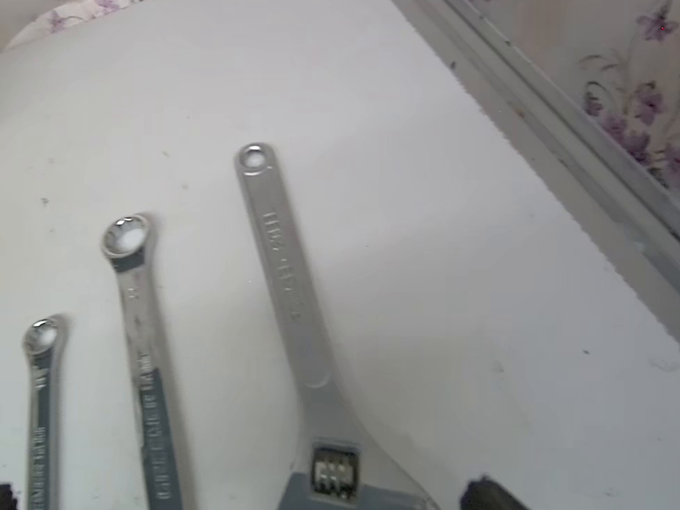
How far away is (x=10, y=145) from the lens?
1.078 feet

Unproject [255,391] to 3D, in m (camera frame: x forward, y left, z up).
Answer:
(0.233, 0.043, -0.064)

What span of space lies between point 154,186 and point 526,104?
10.77 inches

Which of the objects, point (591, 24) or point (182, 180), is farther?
point (591, 24)

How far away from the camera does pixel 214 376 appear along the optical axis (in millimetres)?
236

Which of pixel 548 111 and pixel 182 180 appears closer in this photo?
pixel 182 180

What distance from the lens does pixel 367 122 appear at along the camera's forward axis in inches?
12.85

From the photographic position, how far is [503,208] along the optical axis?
0.289 metres

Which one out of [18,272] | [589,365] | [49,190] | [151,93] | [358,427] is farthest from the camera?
[151,93]

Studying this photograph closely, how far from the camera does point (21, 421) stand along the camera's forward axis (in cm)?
22.0

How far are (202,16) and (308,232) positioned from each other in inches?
9.87

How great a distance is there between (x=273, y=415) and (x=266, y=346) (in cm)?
3.3

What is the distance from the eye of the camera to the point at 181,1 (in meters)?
0.421

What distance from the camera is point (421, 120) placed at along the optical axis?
0.326 m

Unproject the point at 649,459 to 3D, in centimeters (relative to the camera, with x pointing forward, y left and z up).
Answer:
(22.5, -11.7, -7.5)

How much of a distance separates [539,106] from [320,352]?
25.1cm

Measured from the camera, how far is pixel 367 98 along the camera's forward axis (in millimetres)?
338

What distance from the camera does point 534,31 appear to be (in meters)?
0.405

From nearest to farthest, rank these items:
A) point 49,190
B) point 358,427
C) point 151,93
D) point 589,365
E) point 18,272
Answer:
point 358,427, point 589,365, point 18,272, point 49,190, point 151,93

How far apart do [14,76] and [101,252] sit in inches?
9.34

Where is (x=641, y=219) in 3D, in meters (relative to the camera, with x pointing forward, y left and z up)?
(0.322, -0.166, 0.020)

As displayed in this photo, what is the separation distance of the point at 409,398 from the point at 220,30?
1.053 feet

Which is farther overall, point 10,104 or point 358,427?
point 10,104
